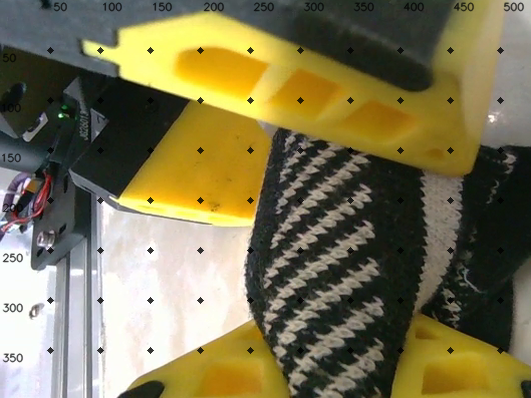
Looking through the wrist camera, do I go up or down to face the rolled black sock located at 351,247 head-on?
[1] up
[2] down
[1] up
